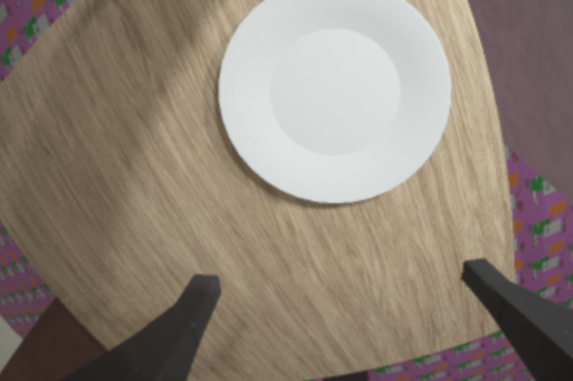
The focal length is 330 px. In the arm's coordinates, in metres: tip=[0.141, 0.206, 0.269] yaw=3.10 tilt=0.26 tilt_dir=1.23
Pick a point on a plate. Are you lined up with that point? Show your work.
Plate: at (335, 90)
Where the gripper would land: (336, 94)
Error right in the image ≈ -0.001 m
Error up in the image ≈ 0.005 m
Image right, in the arm's axes = (cos(yaw), sin(yaw)) = (cos(3.10), sin(3.10)) = (-0.999, 0.042)
Image up, in the arm's axes = (-sin(yaw), cos(yaw)) = (-0.042, -0.999)
Move = error right × image right + error up × image up = -0.001 × (-0.999, 0.042) + 0.005 × (-0.042, -0.999) = (0.001, -0.005) m
Goal = tip + move = (0.141, 0.206) + (0.001, -0.005) = (0.142, 0.201) m
Length of the move = √(0.001² + (-0.005)²) = 0.005 m
Lined up (within 0.02 m)? 0.005 < 0.02, so yes
